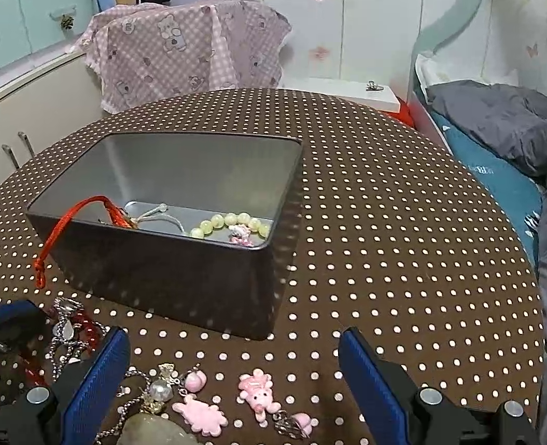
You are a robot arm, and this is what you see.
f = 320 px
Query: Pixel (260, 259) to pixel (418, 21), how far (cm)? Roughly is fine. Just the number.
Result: 166
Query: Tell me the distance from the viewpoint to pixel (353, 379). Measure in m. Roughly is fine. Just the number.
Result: 0.10
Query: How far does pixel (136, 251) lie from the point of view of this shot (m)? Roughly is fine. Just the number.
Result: 0.13
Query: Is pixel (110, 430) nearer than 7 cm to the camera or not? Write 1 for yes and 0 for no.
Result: 0
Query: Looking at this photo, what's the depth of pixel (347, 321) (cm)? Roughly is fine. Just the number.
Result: 17
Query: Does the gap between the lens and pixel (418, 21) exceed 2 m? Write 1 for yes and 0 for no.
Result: 0
